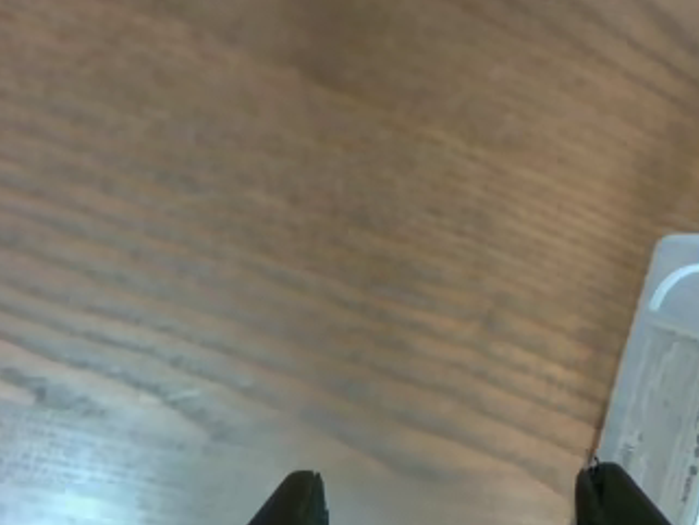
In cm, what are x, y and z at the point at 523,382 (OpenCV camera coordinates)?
(7.6, 5.2, 30.2)

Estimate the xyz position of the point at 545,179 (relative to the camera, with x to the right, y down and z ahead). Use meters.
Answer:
(0.084, -0.036, 0.295)

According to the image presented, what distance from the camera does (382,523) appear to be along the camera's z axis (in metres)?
0.298

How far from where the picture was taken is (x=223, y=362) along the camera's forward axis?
282 millimetres

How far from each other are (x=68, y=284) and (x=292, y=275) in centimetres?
7.7

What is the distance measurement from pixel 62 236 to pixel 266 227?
69mm

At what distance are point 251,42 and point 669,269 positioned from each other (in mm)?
191

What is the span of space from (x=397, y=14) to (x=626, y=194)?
0.126 metres

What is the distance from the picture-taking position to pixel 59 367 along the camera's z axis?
274mm

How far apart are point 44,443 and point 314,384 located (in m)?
0.095

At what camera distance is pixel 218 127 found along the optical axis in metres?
0.275

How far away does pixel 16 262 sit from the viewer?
10.60 inches

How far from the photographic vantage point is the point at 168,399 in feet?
0.921

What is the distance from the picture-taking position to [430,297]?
29.2 cm

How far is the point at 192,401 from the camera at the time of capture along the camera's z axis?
0.925 feet

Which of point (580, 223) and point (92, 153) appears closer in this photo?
point (92, 153)

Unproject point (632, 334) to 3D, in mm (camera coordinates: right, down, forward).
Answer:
(126, 32, 300)

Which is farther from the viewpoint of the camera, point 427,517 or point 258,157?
point 427,517

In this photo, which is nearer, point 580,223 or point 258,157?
point 258,157

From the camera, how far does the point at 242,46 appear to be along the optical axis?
0.273 metres

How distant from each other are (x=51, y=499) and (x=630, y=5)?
0.303 metres
